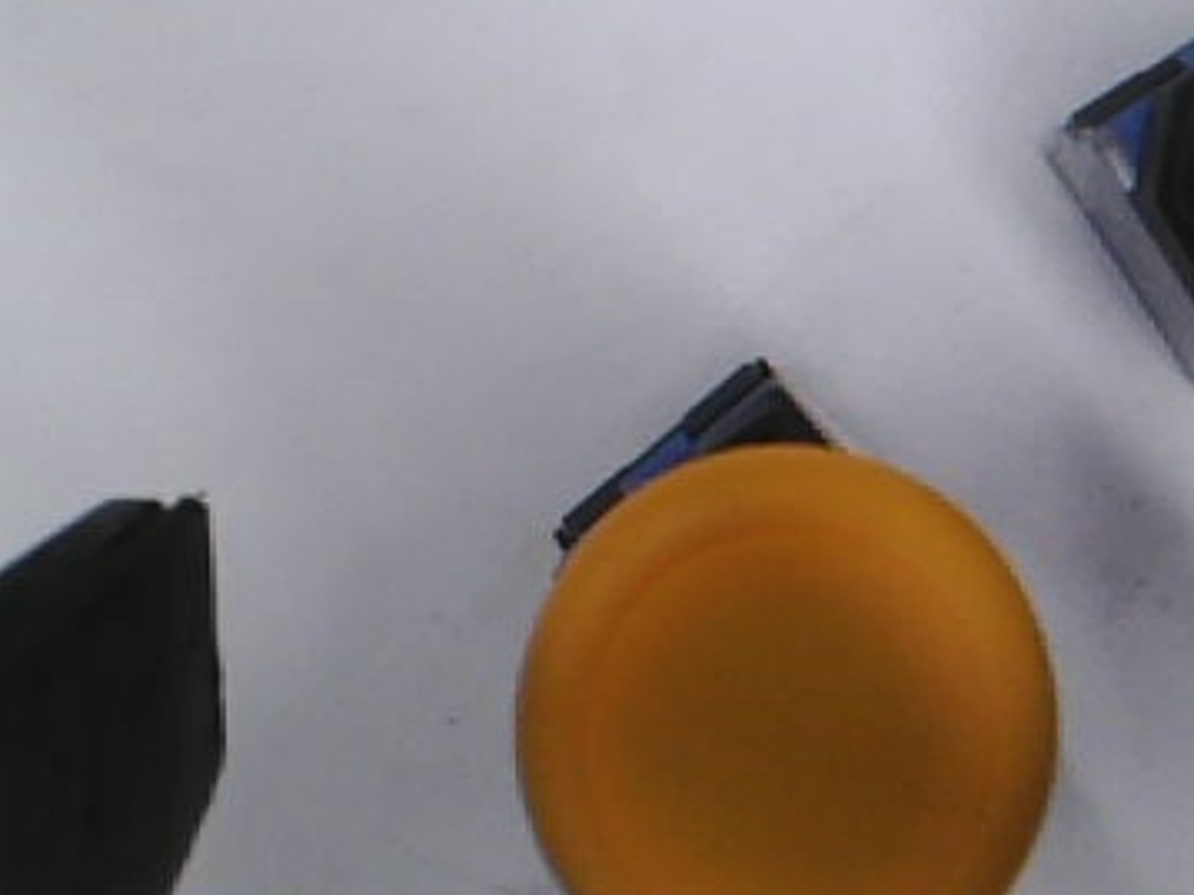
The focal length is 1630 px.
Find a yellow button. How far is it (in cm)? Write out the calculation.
Pixel: (789, 723)
Endpoints: (520, 726), (1055, 726)
Size in the image = 1055 − 520 = 535 px
Physical size ≈ 3.8 cm
Distance = focal length × physical size / size in the image = 1630 × 3.8 / 535 = 11.6 cm
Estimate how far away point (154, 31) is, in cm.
19.3
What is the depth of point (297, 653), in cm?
18.9
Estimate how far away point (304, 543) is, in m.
0.19
